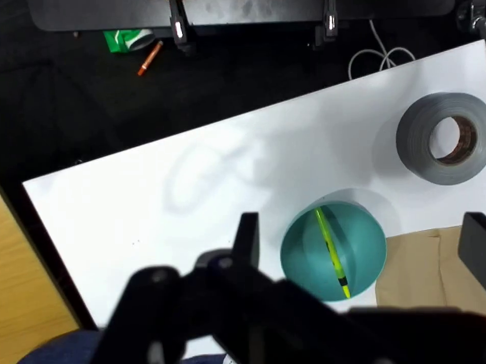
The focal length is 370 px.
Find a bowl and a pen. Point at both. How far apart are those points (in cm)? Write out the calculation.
Bowl: at (367, 254), depth ≈ 64.0 cm
Pen: at (331, 249), depth ≈ 64.1 cm
Difference in the image plane ≈ 6.2 cm
Depth difference = 64.1 − 64.0 = 0.1 cm
Distance = √(difference in the image plane² + depth difference²) = √(6.2² + 0.1²) = 6.2 cm
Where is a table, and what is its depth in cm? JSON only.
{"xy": [128, 218], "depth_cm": 59.7}
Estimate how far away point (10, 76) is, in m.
1.188
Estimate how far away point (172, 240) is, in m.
0.618
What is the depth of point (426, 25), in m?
1.280
